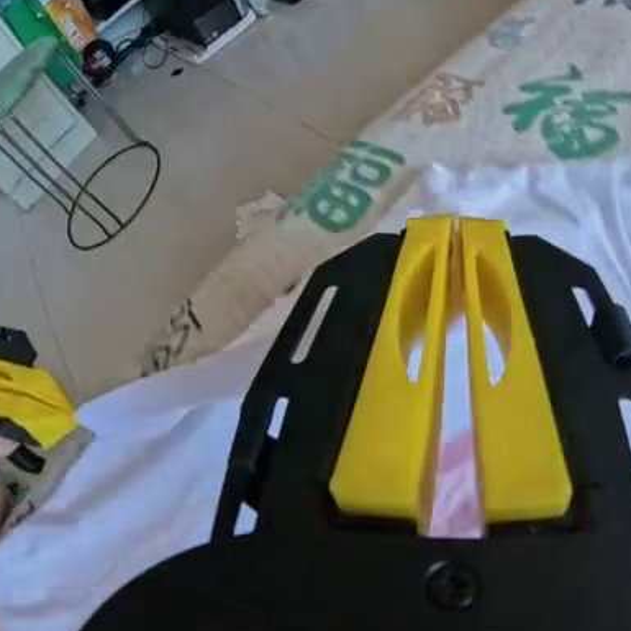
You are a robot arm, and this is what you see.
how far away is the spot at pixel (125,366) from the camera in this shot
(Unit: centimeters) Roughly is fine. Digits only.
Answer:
105
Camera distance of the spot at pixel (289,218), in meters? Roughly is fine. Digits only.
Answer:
0.36
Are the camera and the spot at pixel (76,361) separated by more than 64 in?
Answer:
no
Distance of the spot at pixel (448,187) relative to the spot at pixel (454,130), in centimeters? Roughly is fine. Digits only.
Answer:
6
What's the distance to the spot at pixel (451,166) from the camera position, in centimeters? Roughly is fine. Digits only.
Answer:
32
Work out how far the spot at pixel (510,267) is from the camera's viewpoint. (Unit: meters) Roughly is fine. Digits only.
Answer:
0.09
